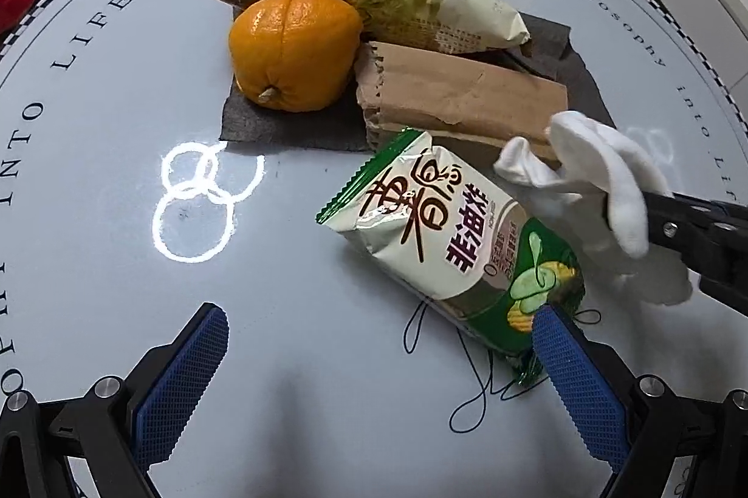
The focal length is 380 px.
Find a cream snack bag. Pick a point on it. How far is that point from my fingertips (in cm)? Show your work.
Where the fingertips would meet: pixel (382, 310), depth ≈ 13.1 cm
Cream snack bag: pixel (422, 212), depth ≈ 12.3 cm
Forward = object depth - fingertip depth = 12.3 - 13.1 = -0.8 cm
Right of the fingertips ≈ 1.3 cm
Down from the fingertips ≈ -3.5 cm
Straight-line distance = sqrt(forward^2 + right^2 + down^2) = sqrt((-0.8)^2 + 1.3^2 + (-3.5)^2) = 3.8 cm
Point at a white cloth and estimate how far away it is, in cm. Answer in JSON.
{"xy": [604, 163], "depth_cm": 10.7}
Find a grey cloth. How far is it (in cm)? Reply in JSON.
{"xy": [338, 127], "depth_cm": 18.0}
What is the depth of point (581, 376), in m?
0.07
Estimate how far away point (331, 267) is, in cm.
15.7
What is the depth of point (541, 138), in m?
0.16
